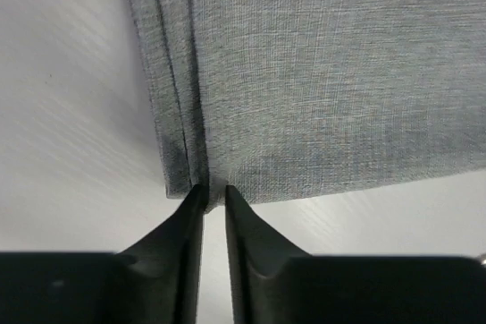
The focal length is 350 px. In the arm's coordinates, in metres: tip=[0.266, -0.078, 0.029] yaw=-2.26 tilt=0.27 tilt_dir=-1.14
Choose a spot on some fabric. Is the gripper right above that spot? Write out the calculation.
Fabric: at (318, 63)
Going straight down, the gripper lands at: (210, 181)
Gap right in the picture ≈ 0.043 m
Gap up in the picture ≈ 0.051 m
Picture right, in the arm's axes = (cos(yaw), sin(yaw)) = (cos(-2.26), sin(-2.26)) = (-0.636, -0.772)
Picture up, in the arm's axes = (-sin(yaw), cos(yaw)) = (0.772, -0.636)
Move = gap right × picture right + gap up × picture up = 0.043 × (-0.636, -0.772) + 0.051 × (0.772, -0.636) = (0.012, -0.066) m
Goal = tip + move = (0.266, -0.078) + (0.012, -0.066) = (0.278, -0.144) m
Distance to move = √(0.012² + (-0.066)²) = 0.067 m
Lined up (within 0.02 m)? 0.067 ≥ 0.02, so no
